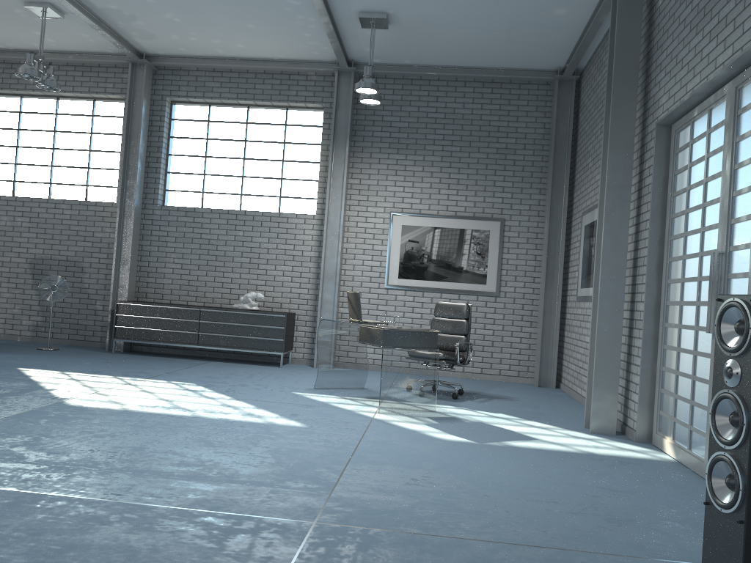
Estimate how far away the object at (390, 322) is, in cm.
568.8
